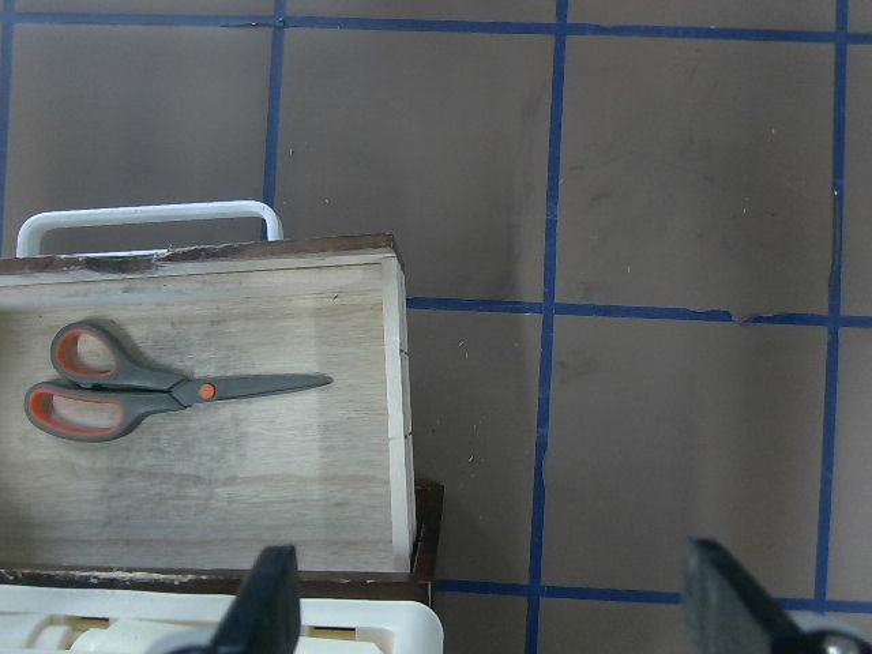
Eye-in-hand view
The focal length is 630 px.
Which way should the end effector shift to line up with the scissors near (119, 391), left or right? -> Left.
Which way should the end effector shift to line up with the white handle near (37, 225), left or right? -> Left.
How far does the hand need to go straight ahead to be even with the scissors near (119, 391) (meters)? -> 0.259 m.
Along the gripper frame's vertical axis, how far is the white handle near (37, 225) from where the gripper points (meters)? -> Up 0.098 m.
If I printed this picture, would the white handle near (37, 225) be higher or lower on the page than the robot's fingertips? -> Higher.
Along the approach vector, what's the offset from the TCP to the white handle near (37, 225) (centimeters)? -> 24.8 cm.
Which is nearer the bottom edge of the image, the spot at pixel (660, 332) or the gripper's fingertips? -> The gripper's fingertips.
